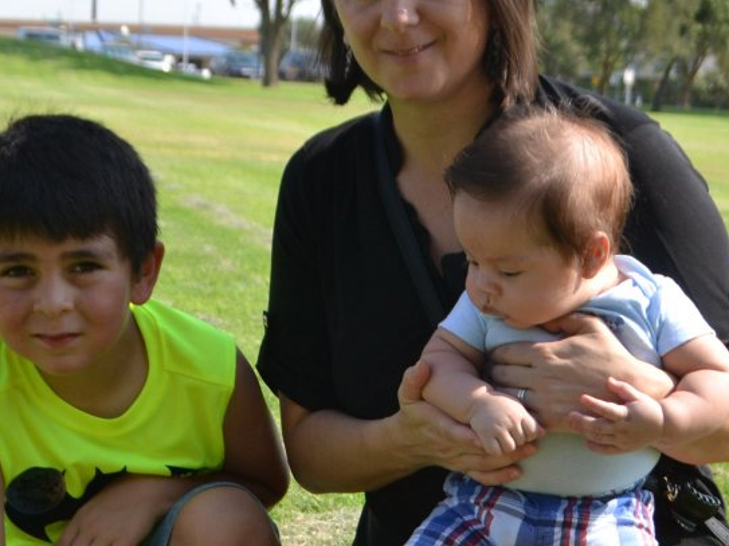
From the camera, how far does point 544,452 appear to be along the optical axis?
7.81ft

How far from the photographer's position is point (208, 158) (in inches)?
726

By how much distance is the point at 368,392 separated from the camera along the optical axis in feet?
9.28

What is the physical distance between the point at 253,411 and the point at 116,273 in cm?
40

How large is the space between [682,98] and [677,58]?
595cm

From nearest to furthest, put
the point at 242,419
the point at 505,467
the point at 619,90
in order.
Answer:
the point at 505,467
the point at 242,419
the point at 619,90

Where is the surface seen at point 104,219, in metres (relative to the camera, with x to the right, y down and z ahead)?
(-0.44, -0.09, 2.58)

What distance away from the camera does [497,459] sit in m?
2.35

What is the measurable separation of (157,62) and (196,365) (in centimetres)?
7052

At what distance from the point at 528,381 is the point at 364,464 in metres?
0.43

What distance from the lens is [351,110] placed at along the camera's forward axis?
38.3m

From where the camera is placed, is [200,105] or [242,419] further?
[200,105]

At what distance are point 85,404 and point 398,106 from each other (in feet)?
2.58

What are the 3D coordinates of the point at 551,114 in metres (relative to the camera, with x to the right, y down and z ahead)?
(0.30, -0.25, 2.42)

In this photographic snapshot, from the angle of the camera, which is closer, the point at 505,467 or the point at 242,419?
the point at 505,467

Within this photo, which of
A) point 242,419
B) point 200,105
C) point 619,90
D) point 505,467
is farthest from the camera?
point 619,90

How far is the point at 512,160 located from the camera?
7.63 feet

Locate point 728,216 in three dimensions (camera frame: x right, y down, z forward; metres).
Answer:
(3.36, -0.52, 13.97)

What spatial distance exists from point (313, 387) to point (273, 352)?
0.34 feet

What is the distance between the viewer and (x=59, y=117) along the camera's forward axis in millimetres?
2749

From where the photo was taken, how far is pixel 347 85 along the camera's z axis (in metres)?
2.95

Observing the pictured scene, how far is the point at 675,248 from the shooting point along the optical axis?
264cm
